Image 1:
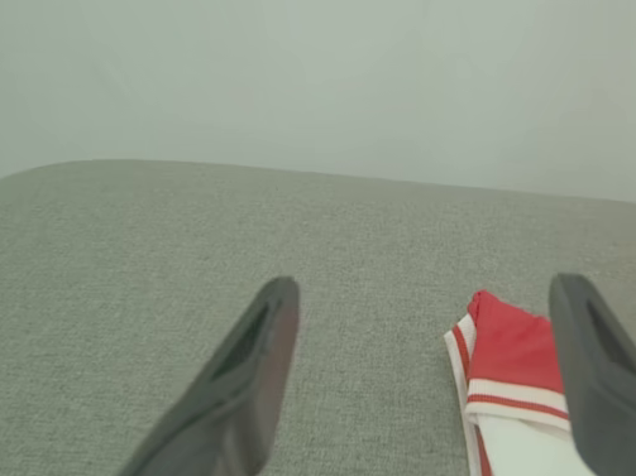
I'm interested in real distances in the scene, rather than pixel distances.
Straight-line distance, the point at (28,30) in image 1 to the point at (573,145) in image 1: 0.537 m.
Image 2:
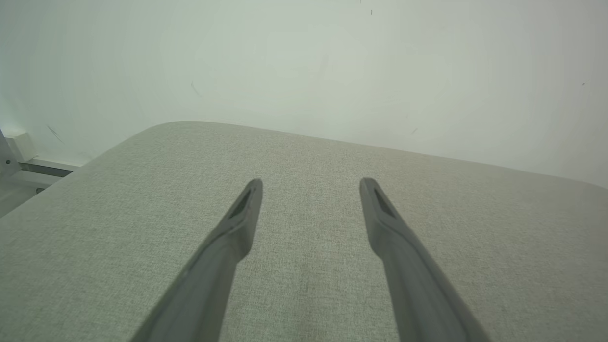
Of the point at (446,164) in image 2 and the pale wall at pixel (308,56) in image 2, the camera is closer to the point at (446,164) in image 2.
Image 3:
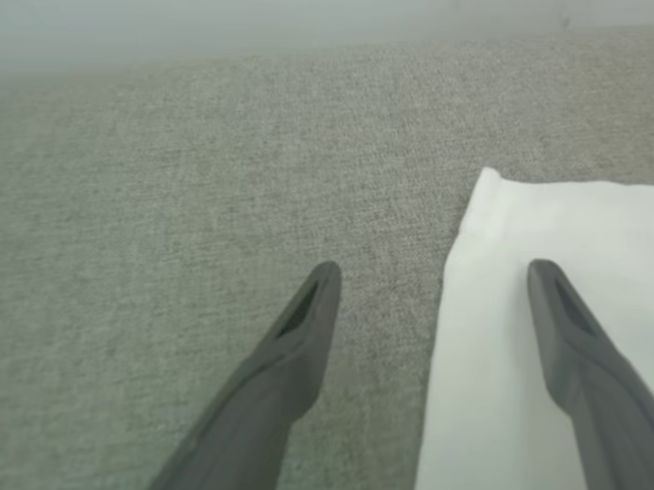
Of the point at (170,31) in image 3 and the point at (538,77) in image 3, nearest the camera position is the point at (538,77) in image 3.
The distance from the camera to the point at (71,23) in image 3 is 0.295 m.
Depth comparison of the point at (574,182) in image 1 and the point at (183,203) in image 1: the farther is the point at (574,182) in image 1.
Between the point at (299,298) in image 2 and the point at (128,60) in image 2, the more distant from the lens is the point at (128,60) in image 2.
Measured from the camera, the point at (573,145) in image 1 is 0.595 m away.
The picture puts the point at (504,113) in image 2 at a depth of 0.584 m.
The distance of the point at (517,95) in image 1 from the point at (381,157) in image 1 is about 0.149 m.
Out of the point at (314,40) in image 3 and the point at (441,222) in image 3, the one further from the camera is the point at (314,40) in image 3.
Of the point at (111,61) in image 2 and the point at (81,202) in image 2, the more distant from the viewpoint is the point at (111,61) in image 2.
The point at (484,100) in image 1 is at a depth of 0.589 m.
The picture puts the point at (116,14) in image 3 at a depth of 0.293 m.
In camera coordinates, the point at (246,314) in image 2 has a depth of 0.173 m.
